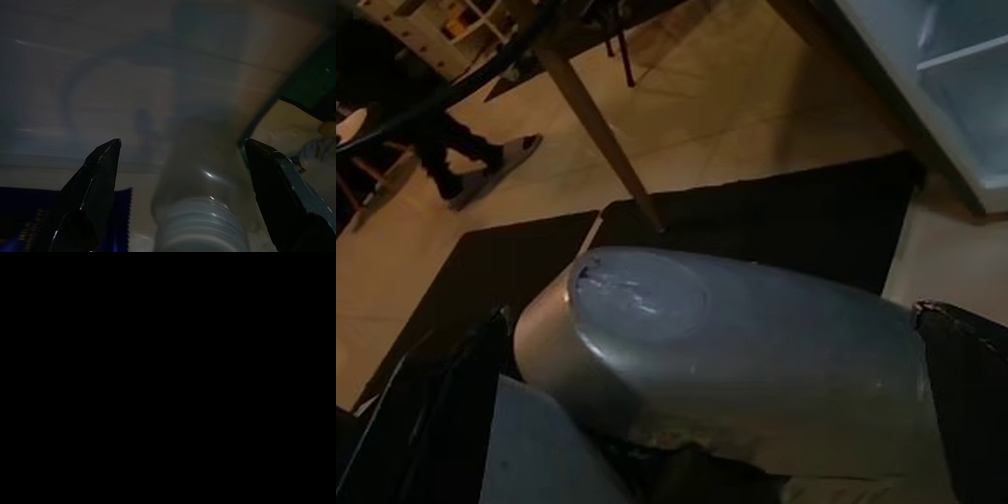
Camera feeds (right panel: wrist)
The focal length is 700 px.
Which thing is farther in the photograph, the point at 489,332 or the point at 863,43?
the point at 863,43

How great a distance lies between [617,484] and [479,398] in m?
0.146

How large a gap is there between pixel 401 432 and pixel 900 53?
0.806 m

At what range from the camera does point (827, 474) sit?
0.298m

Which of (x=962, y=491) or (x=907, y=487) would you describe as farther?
(x=907, y=487)

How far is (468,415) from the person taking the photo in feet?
0.297

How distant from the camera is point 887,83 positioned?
32.10 inches

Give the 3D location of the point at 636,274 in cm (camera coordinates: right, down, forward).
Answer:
(-1.5, 0.9, 28.9)

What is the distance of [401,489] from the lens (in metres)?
0.072

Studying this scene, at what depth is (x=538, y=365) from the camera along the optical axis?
10.81 inches

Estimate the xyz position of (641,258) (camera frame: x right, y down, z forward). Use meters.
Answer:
(-0.013, 0.002, 0.296)

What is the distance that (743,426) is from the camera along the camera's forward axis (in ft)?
0.893

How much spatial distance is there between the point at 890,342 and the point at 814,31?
31.98 inches

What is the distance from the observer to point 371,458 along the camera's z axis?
0.075 metres

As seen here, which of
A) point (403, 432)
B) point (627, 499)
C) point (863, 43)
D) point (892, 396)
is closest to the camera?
point (403, 432)

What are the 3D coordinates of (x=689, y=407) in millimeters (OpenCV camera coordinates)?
(7, 57, 263)

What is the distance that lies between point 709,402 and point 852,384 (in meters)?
0.060

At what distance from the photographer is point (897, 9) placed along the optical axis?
0.790 m

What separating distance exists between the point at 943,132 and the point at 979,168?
0.077 metres

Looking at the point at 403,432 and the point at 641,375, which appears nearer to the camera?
the point at 403,432

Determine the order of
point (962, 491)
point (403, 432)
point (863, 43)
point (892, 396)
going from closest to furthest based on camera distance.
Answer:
point (403, 432), point (962, 491), point (892, 396), point (863, 43)

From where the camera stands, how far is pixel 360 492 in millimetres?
71
